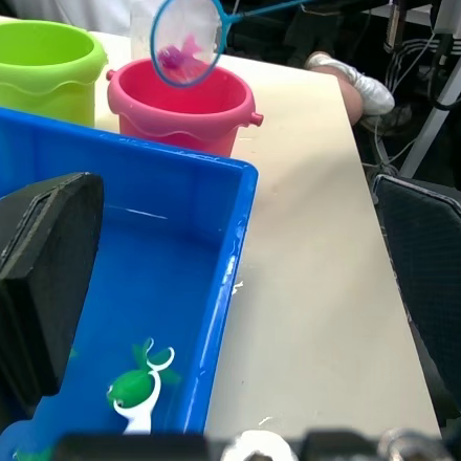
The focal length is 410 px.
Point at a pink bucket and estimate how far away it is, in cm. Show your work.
Position in the image: (198, 117)
Edges: (109, 87), (262, 120)
Apparent span = √((262 - 109)² + (120 - 87)²) = 157 px
True span ≈ 11.4 cm
Distance from the camera = focal length · true span / apparent span = 410 · 11.4 / 157 = 29.8 cm
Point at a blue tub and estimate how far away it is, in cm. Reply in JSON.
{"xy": [177, 210], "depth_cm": 28.4}
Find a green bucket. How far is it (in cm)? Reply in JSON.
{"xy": [9, 67], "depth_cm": 30.1}
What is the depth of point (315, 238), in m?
0.344
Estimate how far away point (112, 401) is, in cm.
19.0
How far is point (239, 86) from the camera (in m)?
0.327
